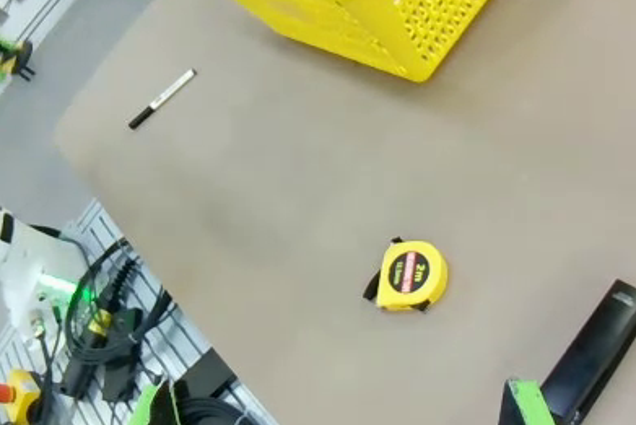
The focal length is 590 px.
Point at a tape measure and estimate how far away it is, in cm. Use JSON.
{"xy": [409, 279], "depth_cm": 49.9}
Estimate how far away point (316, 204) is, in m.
0.623
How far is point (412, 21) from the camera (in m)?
0.542
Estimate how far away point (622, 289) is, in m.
0.387
